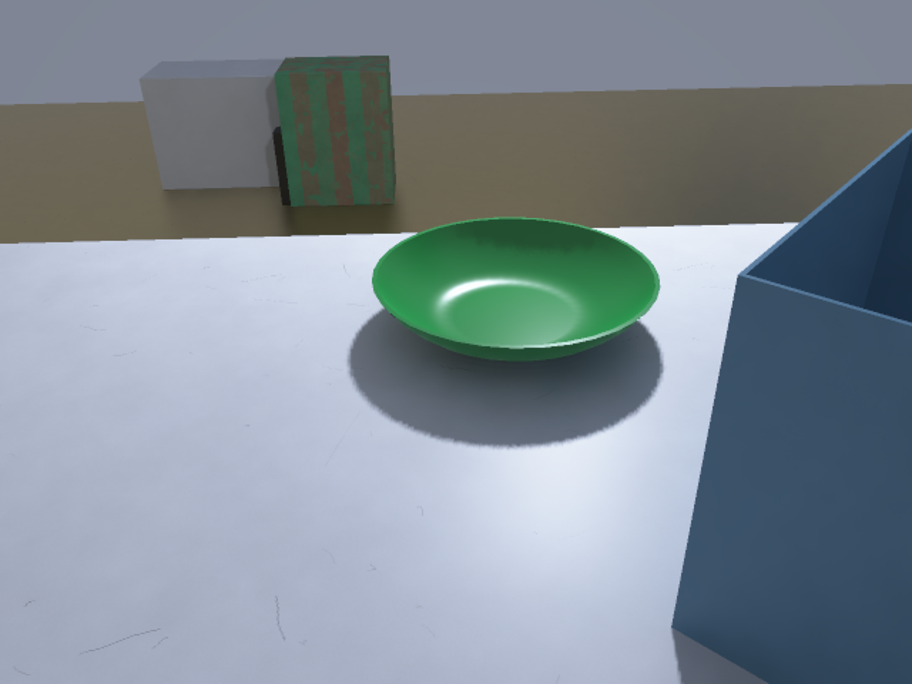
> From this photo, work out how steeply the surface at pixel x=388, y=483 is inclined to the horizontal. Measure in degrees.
0
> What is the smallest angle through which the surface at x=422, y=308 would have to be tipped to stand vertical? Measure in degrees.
60
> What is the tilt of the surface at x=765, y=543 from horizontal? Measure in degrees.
90
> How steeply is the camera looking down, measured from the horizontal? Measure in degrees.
32
